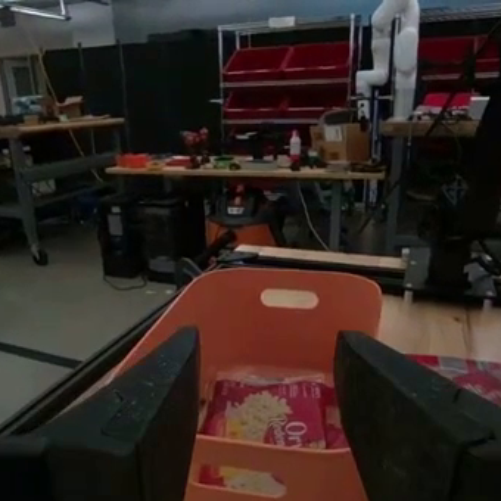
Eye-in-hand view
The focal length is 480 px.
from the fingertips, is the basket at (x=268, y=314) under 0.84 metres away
yes
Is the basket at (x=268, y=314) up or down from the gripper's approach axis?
down
